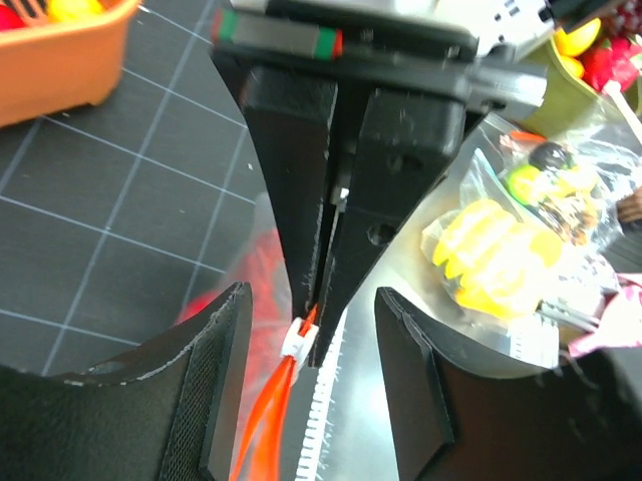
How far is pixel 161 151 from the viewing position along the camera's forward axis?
49.6cm

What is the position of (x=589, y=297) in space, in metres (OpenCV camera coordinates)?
(0.546, 0.111, 0.796)

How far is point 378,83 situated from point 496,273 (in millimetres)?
571

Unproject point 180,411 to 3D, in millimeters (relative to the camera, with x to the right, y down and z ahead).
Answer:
(-28, 33, 76)

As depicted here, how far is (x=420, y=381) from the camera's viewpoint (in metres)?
0.087

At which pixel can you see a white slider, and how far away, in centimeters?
(296, 342), 16.4 centimeters

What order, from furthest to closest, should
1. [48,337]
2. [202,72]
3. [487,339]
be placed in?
1. [487,339]
2. [202,72]
3. [48,337]

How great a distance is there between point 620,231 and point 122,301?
36.12 inches

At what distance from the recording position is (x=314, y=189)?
0.112 metres

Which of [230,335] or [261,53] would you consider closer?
[261,53]

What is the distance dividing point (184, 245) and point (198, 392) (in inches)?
16.54

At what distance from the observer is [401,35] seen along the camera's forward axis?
88 millimetres

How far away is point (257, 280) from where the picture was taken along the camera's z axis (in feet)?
1.683

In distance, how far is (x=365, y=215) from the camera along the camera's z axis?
0.119 meters

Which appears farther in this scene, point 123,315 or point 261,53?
point 123,315

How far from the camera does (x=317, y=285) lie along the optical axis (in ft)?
0.497

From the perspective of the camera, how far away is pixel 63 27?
1.037ft

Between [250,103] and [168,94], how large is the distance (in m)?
0.495
